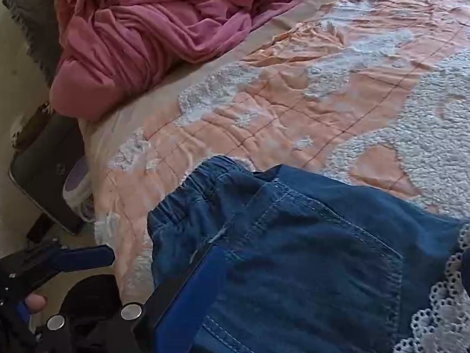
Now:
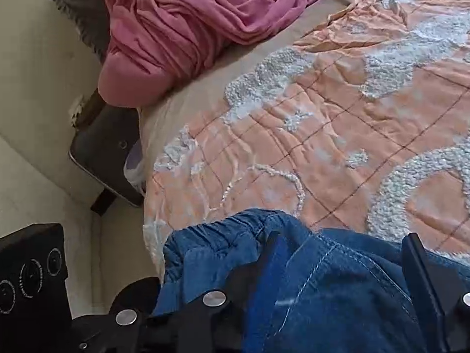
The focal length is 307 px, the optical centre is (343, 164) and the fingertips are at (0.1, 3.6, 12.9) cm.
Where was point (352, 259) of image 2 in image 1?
[302, 204]
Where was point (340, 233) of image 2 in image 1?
[295, 176]
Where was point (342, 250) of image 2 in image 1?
[293, 197]
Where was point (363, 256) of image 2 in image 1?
[313, 200]
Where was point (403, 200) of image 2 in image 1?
[346, 168]
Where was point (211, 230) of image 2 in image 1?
[172, 201]
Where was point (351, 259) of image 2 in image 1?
[300, 204]
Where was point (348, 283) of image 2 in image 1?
[299, 224]
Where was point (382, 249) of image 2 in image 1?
[336, 192]
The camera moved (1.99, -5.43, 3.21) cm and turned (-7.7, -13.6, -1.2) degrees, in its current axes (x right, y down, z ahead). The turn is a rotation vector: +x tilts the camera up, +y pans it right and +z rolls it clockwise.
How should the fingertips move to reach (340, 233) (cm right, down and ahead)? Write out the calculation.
Same point in image 1: (295, 176)
Lens distortion: small
Without the rotation = (295, 176) rotated by (7.7, 13.6, 1.2) degrees = (369, 134)
Parallax in y = 134 - 233 = -99 px
Pixels from centre = 134 - 164 = -30 px
Depth = (focal length * move down - pixels from centre * move ahead) / parallax = (307 * (-5.43) - (-30) * 3.21) / (-99) = (-1667.01 - (-96.3)) / (-99) = -1570.71 / (-99) = 15.9 cm
Right of the camera = (x - centre x) * depth / focal length = (340 - 343) * 15.9 / 307 = -0.2 cm
Down from the camera = (y - centre y) * depth / focal length = (233 - 164) * 15.9 / 307 = 3.6 cm
From the fingertips = (right, down, depth) - fingertips = (-0.2, 3.6, 15.9) - (0.1, 3.6, 12.9) = (-0.3, 0.0, 3.0) cm
Is that point where the fingertips would close? no
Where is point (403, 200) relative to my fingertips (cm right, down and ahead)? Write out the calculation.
Same point in image 1: (346, 168)
Lens distortion: small
Without the rotation = (346, 168) rotated by (7.7, 13.6, 1.2) degrees = (421, 127)
Parallax in y = 127 - 200 = -73 px
Pixels from centre = 127 - 164 = -37 px
Depth = (focal length * move down - pixels from centre * move ahead) / parallax = (307 * (-5.43) - (-37) * 3.21) / (-73) = (-1667.01 - (-118.77)) / (-73) = -1548.24 / (-73) = 21.2 cm
Right of the camera = (x - centre x) * depth / focal length = (403 - 343) * 21.2 / 307 = 4.1 cm
Down from the camera = (y - centre y) * depth / focal length = (200 - 164) * 21.2 / 307 = 2.5 cm
From the fingertips = (right, down, depth) - fingertips = (4.1, 2.5, 21.2) - (0.1, 3.6, 12.9) = (4.0, -1.1, 8.3) cm
Is that point where the fingertips would close? no
